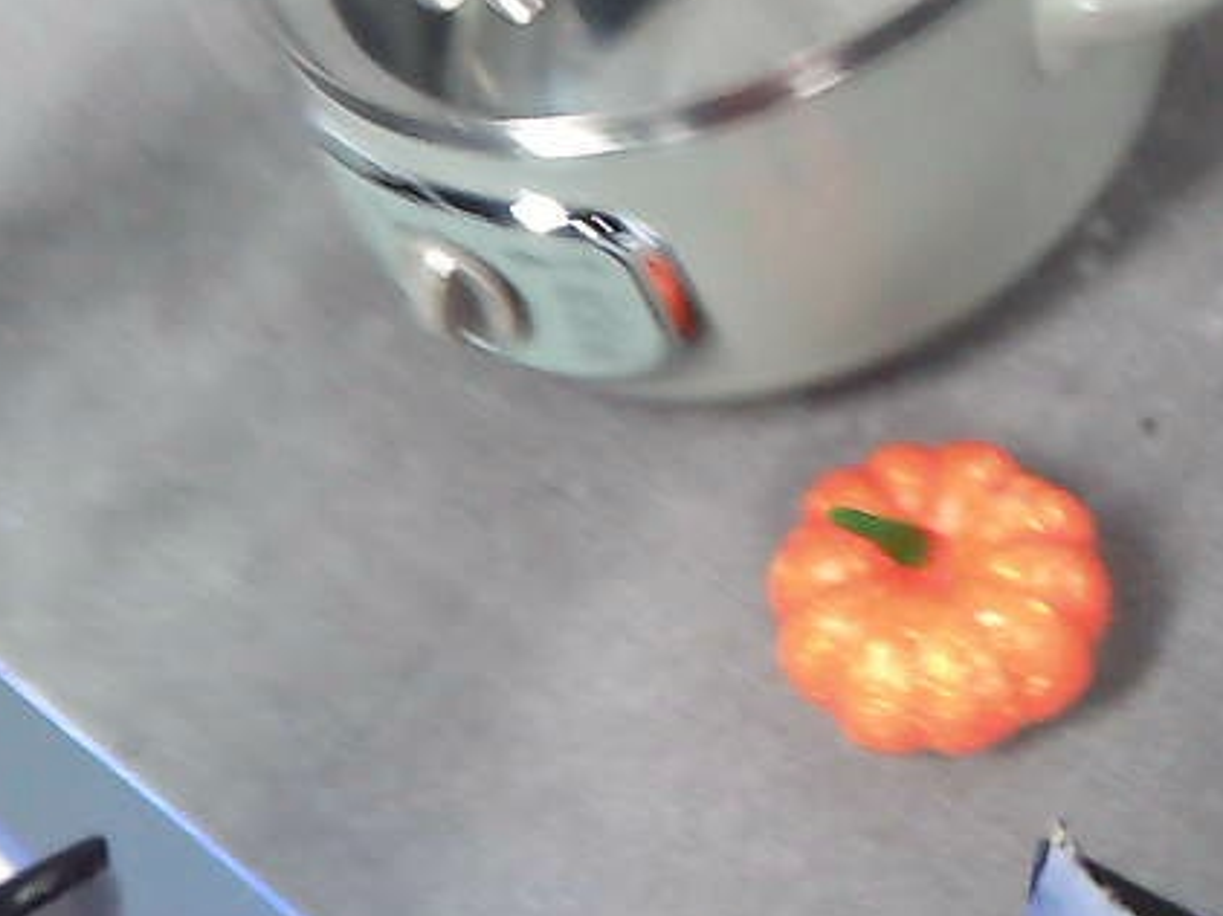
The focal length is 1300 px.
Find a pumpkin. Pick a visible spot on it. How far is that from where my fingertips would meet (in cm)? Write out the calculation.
Where the fingertips would meet: at (578, 874), depth ≈ 13.4 cm
Pumpkin: at (940, 595), depth ≈ 31.4 cm
Forward = object depth - fingertip depth = 31.4 - 13.4 = 18.0 cm
Right of the fingertips ≈ 8.7 cm
Down from the fingertips ≈ -3.2 cm
Total distance = sqrt(forward^2 + right^2 + down^2) = sqrt(18.0^2 + 8.7^2 + (-3.2)^2) = 20.2 cm
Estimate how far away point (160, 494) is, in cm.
46.7
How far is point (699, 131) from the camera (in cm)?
28.2
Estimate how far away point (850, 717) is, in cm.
32.5
